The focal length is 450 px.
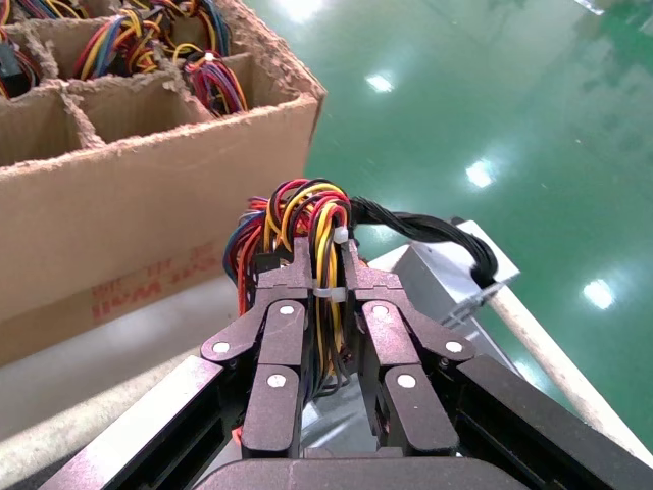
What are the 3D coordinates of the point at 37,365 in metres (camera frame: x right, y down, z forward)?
(-0.296, 0.124, 0.431)

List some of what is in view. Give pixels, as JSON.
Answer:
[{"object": "tied wires", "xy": [300, 216]}]

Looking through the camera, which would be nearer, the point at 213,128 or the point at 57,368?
the point at 213,128

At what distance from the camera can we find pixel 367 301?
4.84 inches

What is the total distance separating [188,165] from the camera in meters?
0.339

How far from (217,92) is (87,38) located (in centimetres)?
13.4

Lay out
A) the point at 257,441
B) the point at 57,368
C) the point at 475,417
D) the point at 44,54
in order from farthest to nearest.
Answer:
the point at 57,368, the point at 44,54, the point at 475,417, the point at 257,441

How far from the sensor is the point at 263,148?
0.383 m

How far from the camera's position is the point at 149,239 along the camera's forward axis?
0.364 m

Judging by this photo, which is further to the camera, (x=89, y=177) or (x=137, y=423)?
(x=89, y=177)

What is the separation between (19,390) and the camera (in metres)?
0.414

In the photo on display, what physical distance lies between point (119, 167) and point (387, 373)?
0.892ft

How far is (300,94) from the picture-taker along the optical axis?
1.344 feet

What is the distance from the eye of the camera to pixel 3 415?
15.66 inches

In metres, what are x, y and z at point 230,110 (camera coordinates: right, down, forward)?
(-0.085, -0.118, 0.387)

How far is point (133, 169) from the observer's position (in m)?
0.308

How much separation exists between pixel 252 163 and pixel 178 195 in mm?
71

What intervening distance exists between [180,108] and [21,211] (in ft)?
0.529
